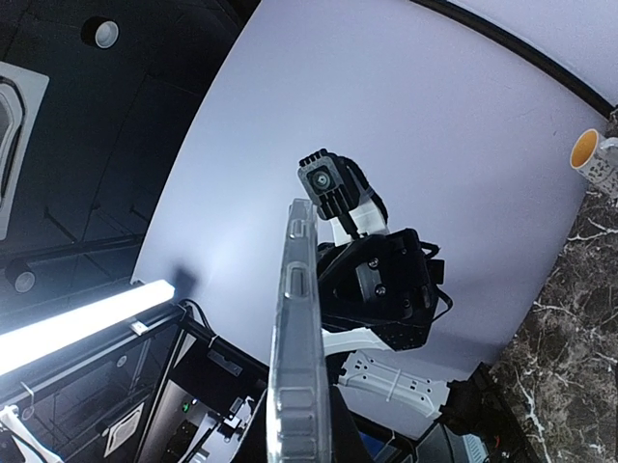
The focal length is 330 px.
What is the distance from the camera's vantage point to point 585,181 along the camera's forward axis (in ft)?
1.96

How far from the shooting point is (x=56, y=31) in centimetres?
148.2

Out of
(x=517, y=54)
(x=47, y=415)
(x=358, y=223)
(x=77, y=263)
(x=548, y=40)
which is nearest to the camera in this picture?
(x=358, y=223)

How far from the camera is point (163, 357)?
4664 millimetres

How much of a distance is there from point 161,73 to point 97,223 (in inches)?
65.43

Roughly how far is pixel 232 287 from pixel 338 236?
56.6 cm

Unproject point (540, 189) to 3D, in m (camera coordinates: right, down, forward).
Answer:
(0.563, -0.100, 0.630)

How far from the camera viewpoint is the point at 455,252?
687mm

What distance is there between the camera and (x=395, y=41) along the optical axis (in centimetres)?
67.7

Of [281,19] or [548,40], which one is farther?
[281,19]

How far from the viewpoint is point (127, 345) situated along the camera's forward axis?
0.59 meters

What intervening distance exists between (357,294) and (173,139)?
378.3 centimetres

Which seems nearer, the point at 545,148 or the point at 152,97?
the point at 545,148

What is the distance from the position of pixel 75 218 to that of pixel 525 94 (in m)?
3.37

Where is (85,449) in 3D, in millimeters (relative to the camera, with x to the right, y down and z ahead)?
(-3141, 3187, 3397)

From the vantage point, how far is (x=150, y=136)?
3.18 m

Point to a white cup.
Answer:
(590,152)

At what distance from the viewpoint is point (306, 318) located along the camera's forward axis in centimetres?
7.6
